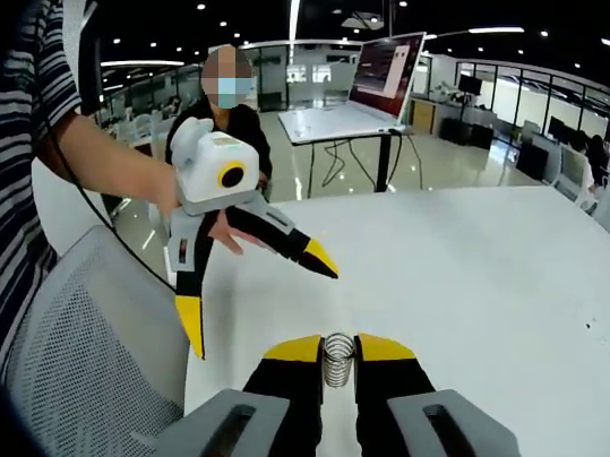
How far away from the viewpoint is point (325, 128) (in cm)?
50.0

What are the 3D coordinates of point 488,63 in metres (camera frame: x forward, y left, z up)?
(3.258, -4.046, 3.876)

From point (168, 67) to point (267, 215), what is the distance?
6.25 m

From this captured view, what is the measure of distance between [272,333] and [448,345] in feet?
0.69

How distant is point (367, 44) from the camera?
23.07 inches

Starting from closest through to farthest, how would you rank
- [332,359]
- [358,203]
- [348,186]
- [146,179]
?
[332,359], [146,179], [358,203], [348,186]

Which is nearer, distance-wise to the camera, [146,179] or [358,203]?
[146,179]

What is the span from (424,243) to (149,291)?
424 millimetres

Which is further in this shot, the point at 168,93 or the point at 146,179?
the point at 168,93

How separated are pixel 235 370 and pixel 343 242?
26.3 cm

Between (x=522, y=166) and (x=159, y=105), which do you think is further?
(x=159, y=105)

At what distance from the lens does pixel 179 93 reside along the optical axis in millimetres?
4301

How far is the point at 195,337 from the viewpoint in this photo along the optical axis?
0.495 ft

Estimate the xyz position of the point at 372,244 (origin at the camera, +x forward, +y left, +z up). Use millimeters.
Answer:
(389, -113, -27)

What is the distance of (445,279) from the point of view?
305 mm

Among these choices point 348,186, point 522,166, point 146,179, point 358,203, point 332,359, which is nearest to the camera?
point 332,359

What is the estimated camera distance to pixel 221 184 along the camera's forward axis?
198 millimetres

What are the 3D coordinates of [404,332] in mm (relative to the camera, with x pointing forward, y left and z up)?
(247, -116, -124)

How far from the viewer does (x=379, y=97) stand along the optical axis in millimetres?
535

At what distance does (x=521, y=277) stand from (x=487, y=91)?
5.87 m

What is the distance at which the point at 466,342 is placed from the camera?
0.709 feet

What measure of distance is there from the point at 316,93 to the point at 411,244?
207.97 inches

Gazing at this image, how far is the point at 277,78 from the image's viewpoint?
15.187ft
